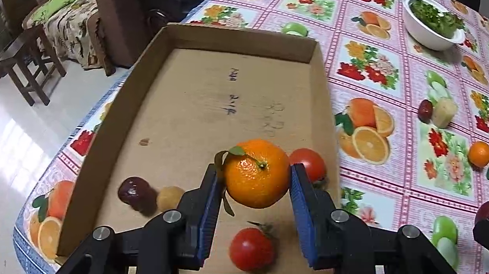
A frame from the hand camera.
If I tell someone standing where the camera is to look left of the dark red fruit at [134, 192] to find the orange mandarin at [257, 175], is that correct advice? no
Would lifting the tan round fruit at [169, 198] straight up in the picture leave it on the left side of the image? yes
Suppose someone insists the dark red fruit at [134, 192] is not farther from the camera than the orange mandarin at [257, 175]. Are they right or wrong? wrong
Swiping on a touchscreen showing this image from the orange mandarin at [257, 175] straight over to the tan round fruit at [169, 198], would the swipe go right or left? left
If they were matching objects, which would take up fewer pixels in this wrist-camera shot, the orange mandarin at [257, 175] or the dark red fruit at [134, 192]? the dark red fruit
